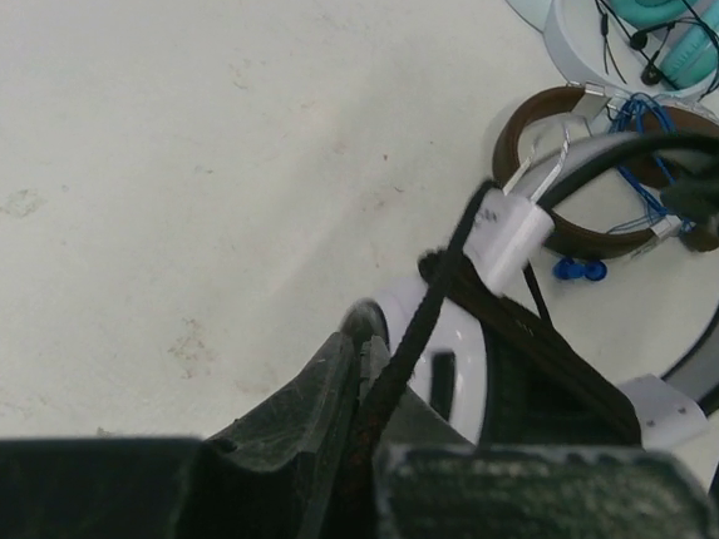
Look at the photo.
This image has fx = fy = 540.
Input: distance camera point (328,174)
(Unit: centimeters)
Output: Depth: 40.8cm.
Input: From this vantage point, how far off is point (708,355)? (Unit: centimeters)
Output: I'd say 24.5cm.
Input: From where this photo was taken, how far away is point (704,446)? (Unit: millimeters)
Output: 391mm from the camera.
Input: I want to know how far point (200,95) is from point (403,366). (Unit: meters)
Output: About 0.355m, straight-line.
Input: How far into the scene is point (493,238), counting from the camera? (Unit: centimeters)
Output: About 20.1cm from the camera.
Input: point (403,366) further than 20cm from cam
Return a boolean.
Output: false
